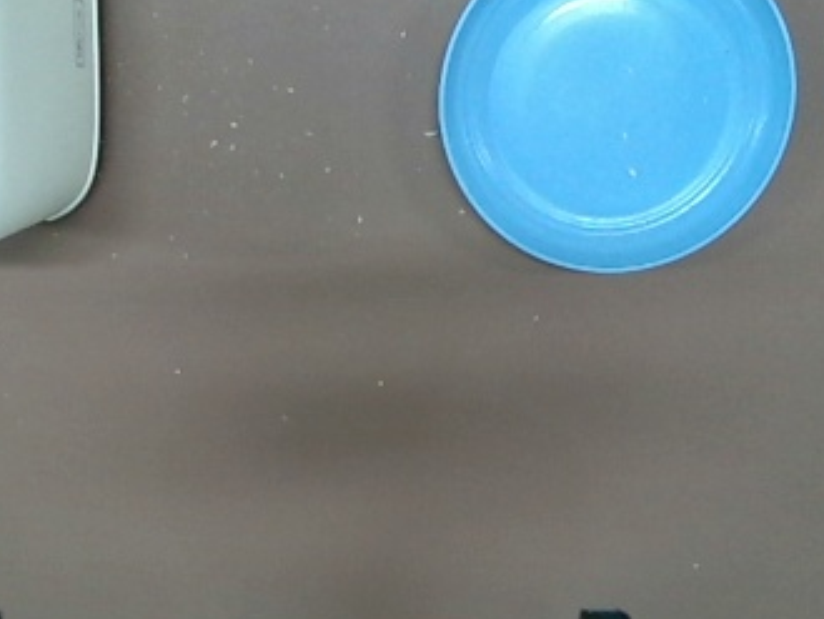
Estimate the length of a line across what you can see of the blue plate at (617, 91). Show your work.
Actual size: about 19.7 cm
Edges: (442, 95), (795, 95)
Size in the image = 795 - 442 = 353 px
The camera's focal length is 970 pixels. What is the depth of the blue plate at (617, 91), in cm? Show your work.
Distance from the camera = focal length * actual size / size in the image = 970 * 19.7 / 353 = 54.1 cm
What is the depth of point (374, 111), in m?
0.58
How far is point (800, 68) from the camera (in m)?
0.56
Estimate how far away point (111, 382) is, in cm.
64.1
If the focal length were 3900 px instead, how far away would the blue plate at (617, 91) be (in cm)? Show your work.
Distance from the camera = focal length * actual size / size in the image = 3900 * 19.7 / 353 = 217.6 cm
